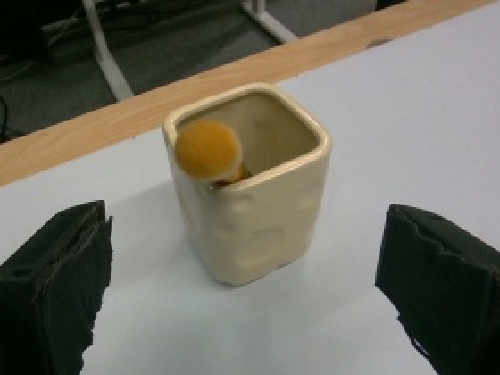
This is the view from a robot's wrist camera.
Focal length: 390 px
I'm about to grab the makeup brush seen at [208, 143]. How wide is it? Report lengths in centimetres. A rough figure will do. About 3cm.
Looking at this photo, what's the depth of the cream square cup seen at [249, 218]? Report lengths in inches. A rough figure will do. About 8in.
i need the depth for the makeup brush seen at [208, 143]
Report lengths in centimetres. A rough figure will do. About 16cm.
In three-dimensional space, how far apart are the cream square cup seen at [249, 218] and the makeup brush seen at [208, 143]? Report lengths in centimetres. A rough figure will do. About 7cm.
